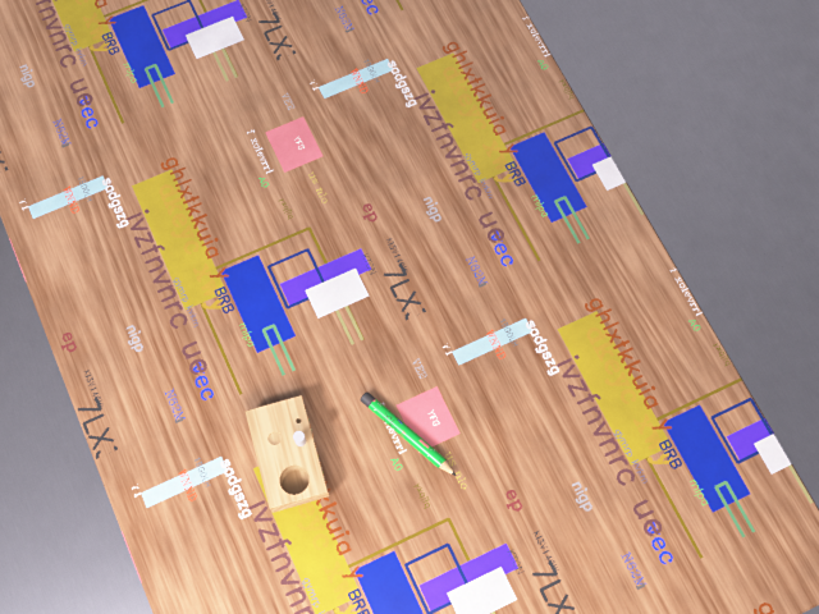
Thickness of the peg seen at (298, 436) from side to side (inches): 0.4 in
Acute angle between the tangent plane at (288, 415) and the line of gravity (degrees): 89°
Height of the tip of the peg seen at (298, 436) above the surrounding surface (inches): 0.8 in
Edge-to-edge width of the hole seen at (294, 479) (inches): 1.1 in
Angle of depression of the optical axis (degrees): 71°
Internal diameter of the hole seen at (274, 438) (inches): 0.5 in
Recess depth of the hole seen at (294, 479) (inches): 0.9 in
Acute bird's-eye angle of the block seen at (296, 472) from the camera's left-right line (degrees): 74°
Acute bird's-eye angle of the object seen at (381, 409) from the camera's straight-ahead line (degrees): 49°
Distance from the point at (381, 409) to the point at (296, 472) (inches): 3.8 in
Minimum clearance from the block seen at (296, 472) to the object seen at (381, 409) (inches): 2.0 in
